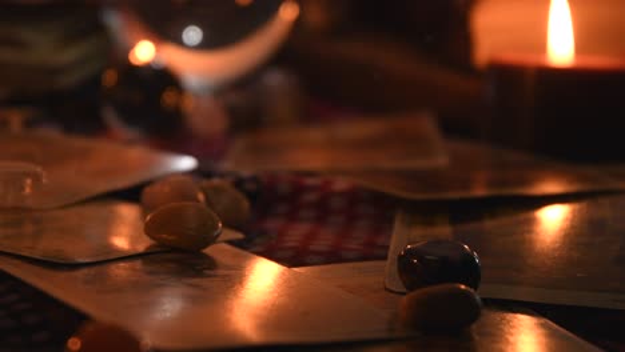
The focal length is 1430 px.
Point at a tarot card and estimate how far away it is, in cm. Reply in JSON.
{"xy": [341, 146], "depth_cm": 68.1}
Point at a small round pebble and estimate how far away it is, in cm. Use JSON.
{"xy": [441, 307], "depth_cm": 42.4}
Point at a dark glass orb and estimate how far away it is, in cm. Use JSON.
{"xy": [144, 98], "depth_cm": 73.1}
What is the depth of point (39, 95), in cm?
79.9
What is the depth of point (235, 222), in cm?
53.2
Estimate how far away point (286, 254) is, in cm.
50.6
